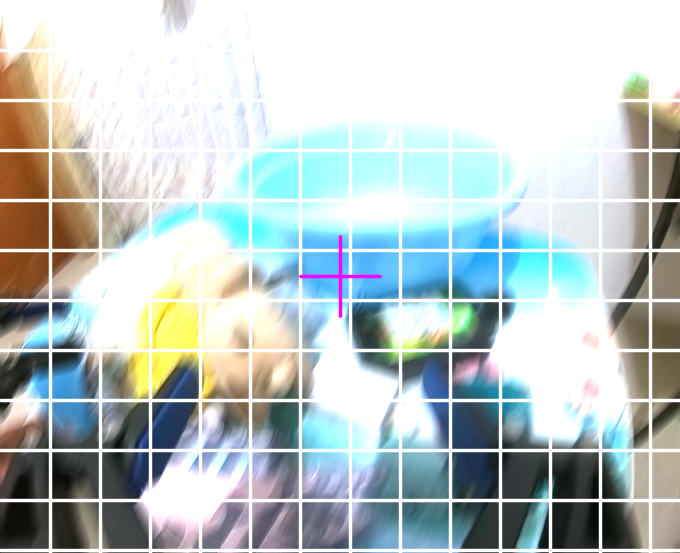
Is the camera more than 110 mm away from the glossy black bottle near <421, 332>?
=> yes
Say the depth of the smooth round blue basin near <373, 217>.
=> 156 mm
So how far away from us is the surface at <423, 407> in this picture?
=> 171 mm
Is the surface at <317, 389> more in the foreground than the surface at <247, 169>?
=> yes
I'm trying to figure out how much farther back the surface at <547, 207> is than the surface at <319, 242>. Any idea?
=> 475 mm
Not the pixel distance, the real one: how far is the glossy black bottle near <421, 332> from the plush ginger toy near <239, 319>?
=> 111 mm
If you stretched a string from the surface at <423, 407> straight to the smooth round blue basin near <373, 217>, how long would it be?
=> 114 mm
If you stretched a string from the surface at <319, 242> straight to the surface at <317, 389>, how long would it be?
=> 89 mm
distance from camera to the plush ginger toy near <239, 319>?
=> 135 mm
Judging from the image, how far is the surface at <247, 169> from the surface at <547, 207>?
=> 752 mm
